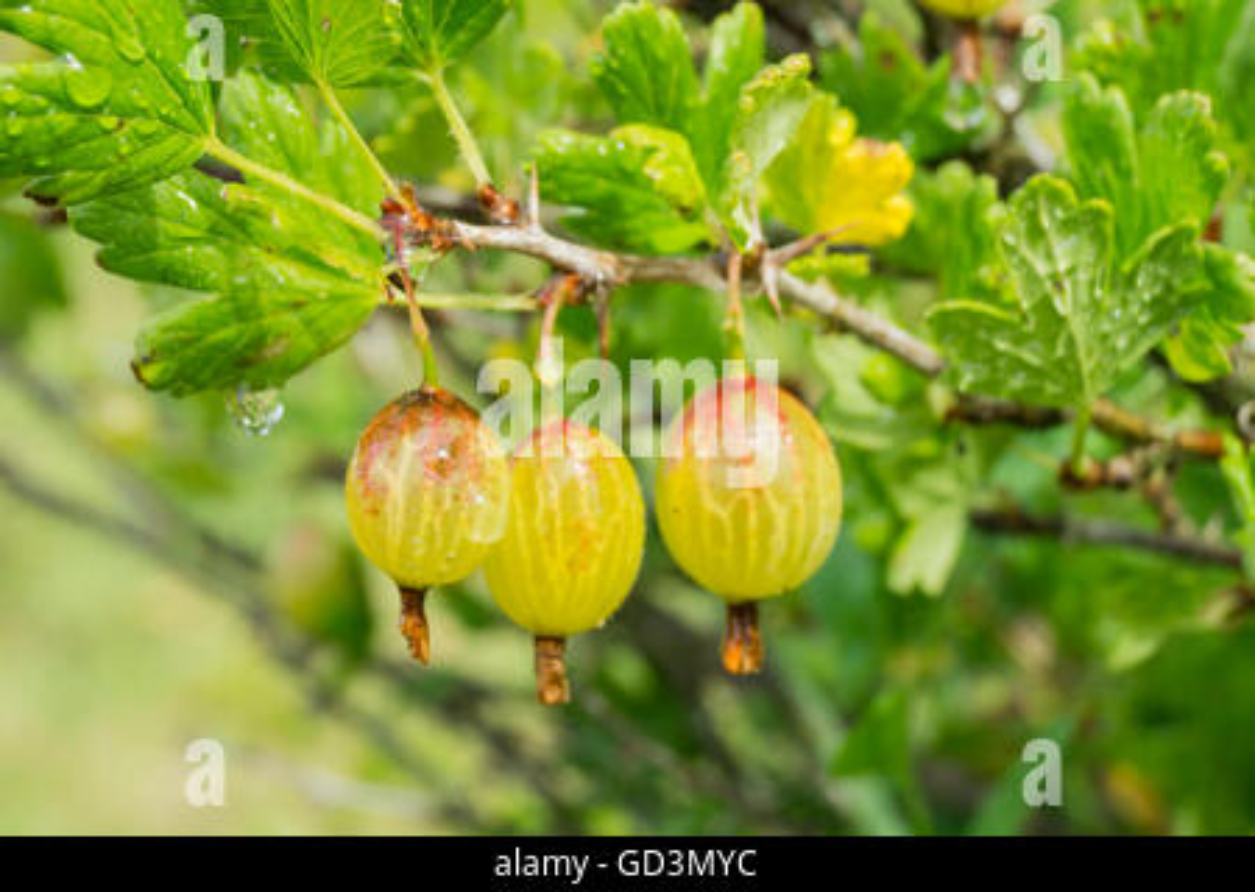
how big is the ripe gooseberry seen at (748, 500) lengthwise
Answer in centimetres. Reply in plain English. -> It comes to about 2.5 centimeters.
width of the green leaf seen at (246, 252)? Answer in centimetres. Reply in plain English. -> About 2.5 centimeters, judging by the image.
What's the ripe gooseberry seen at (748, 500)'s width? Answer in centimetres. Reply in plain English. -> 1.5 centimeters
